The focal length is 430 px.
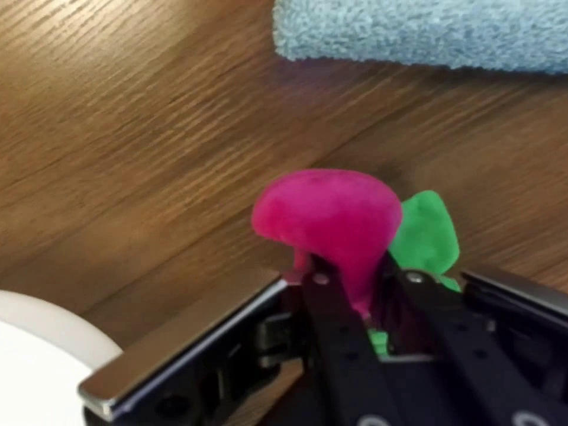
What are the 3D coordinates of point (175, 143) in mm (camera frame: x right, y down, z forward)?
(-47, -30, 185)

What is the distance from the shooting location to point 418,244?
6.84 inches

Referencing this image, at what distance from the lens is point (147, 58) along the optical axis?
0.564ft

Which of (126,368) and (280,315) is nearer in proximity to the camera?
(126,368)

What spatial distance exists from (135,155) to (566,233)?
0.647ft

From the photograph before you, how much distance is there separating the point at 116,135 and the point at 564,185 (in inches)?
7.70

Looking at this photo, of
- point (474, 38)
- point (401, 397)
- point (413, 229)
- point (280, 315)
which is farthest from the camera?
point (413, 229)

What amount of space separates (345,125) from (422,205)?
1.80 inches

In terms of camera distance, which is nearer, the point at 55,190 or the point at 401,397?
the point at 401,397

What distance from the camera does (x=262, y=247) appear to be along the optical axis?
0.204m

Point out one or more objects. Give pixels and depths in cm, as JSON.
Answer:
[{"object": "folded blue towel", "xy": [462, 33], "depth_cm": 14.4}]

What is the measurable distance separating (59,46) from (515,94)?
0.184m

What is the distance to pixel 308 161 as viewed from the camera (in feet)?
0.619

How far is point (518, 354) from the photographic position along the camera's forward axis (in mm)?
109

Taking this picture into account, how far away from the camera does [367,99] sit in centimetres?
17.9

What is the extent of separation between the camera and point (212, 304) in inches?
4.46

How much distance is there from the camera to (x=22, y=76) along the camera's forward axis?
0.174 metres

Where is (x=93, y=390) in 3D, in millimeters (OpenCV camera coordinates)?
(-37, 34, 83)
